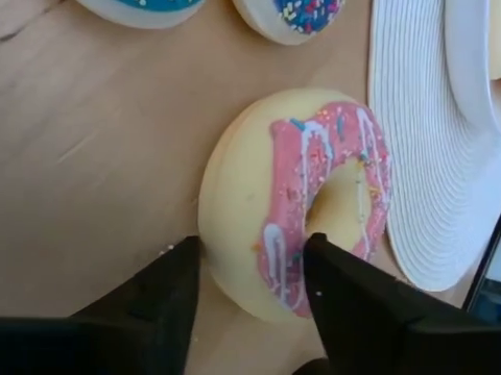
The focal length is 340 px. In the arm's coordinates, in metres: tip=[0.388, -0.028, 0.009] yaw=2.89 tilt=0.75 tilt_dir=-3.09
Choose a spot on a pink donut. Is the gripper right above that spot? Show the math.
Pink donut: pixel (301, 197)
Where the gripper would land: (240, 250)
Offset right in the picture ≈ 0.003 m
Offset up in the picture ≈ 0.019 m
Picture right, in the arm's axes = (cos(yaw), sin(yaw)) = (cos(2.89), sin(2.89)) = (-0.969, 0.249)
Picture up, in the arm's axes = (-sin(yaw), cos(yaw)) = (-0.249, -0.969)
Move = offset right × picture right + offset up × picture up = 0.003 × (-0.969, 0.249) + 0.019 × (-0.249, -0.969) = (-0.008, -0.018) m
Target = tip + move = (0.388, -0.028) + (-0.008, -0.018) = (0.380, -0.046) m
Length of the move = √((-0.008)² + (-0.018)²) = 0.01970 m
Lined up (within 0.02 m)? 0.01970 < 0.02, so yes
